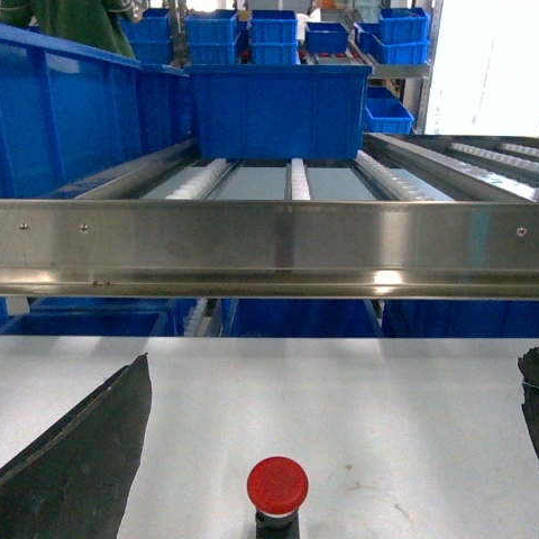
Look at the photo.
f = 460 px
[request] How far sideways must you move the gripper to be aligned with the red button? (Unit: metres) Number only. Use signs: + is right.
[reply] -0.018
[request] Along the approach vector, what's the offset from the TCP to the red button? (Unit: metres) Number only.
[reply] 0.105
[request] Does the hand have to go higher or lower in its camera image to point at the red button?
[reply] down
